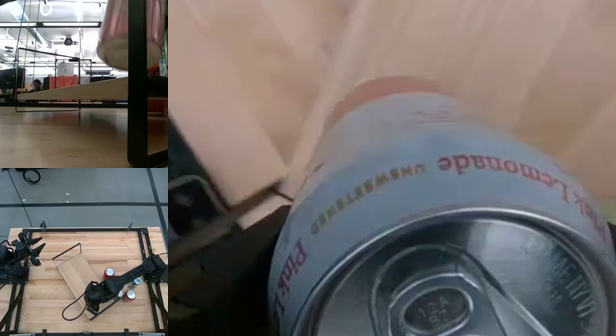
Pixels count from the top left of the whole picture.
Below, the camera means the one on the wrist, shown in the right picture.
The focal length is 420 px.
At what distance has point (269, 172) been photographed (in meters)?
0.269

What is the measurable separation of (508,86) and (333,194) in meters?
0.137

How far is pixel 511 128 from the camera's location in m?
0.191

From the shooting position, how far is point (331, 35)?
0.238 meters

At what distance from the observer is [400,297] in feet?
0.231

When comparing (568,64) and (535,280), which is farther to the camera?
(568,64)

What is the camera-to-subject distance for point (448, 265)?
0.228ft

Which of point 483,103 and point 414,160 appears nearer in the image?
point 414,160

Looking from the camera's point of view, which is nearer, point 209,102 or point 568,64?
point 568,64

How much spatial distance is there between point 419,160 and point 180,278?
4.3 centimetres

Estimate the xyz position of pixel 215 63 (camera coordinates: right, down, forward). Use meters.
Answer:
(-0.111, -0.066, 0.258)

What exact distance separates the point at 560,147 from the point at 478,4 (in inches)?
2.92

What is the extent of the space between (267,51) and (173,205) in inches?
4.27

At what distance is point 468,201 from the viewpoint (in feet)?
0.209

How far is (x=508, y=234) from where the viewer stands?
0.223 ft

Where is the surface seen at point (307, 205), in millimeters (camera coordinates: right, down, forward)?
(-15, 7, 76)

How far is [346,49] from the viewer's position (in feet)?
0.654
